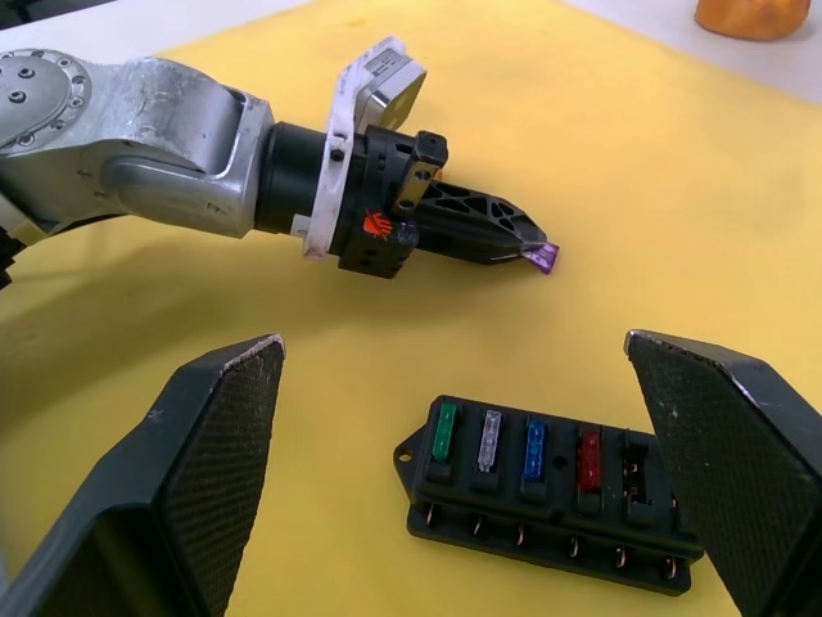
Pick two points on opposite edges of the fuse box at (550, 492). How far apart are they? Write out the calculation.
True size ≈ 4.9 cm
Opposite edges: (534, 563), (567, 419)
Apparent size = √((567 - 534)² + (563 - 419)²) = 148 px
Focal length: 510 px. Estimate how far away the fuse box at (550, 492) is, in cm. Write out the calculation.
Distance = focal length × true size / apparent size = 510 × 4.9 / 148 = 16.9 cm
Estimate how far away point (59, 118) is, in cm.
19.5
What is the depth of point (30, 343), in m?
0.233
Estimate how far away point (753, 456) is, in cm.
6.8
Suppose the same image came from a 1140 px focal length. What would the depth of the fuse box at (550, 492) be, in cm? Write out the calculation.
Distance = focal length × true size / apparent size = 1140 × 4.9 / 148 = 37.7 cm
